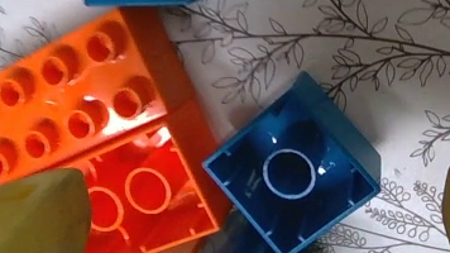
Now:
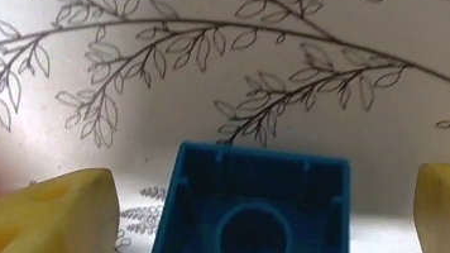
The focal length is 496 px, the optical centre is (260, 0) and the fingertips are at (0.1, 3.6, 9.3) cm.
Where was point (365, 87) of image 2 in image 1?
out of view
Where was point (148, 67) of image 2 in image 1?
[380, 75]
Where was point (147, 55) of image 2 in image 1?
[381, 65]
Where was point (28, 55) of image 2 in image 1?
[288, 48]
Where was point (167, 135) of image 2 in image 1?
[381, 129]
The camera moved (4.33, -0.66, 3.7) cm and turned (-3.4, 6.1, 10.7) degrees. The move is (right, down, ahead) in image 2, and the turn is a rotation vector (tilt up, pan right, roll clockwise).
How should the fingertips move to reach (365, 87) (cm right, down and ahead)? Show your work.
In image 1: out of view, so can't triangulate
Depth ≈ 9.7 cm
Right of the camera = (x - centre x) * depth / focal length = (365 - 260) * 9.7 / 496 = 2.1 cm
Down from the camera = (y - centre y) * depth / focal length = (87 - 0) * 9.7 / 496 = 1.7 cm
From the fingertips = (right, down, depth) - fingertips = (2.1, 1.7, 9.7) - (0.1, 3.6, 9.3) = (2.0, -1.9, 0.4) cm
Would the fingertips close on that exact spot? maybe
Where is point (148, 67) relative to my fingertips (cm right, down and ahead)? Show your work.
In image 1: (380, 75)
Lens distortion: small
Without the rotation = (380, 75) rotated by (3.4, -6.1, -10.7) degrees = (334, 26)
Shift in x = 334 - 148 = 186 px
Pixels from centre = 334 - 260 = 74 px
Depth = (focal length * move right - pixels from centre * move ahead) / shift = (496 * 4.33 - 74 * 3.7) / 186 = (2147.68 - 273.8) / 186 = 1873.88 / 186 = 10.1 cm
Right of the camera = (x - centre x) * depth / focal length = (148 - 260) * 10.1 / 496 = -2.3 cm
Down from the camera = (y - centre y) * depth / focal length = (67 - 0) * 10.1 / 496 = 1.4 cm
From the fingertips = (right, down, depth) - fingertips = (-2.3, 1.4, 10.1) - (0.1, 3.6, 9.3) = (-2.4, -2.2, 0.8) cm
Would the fingertips close on that exact spot? no
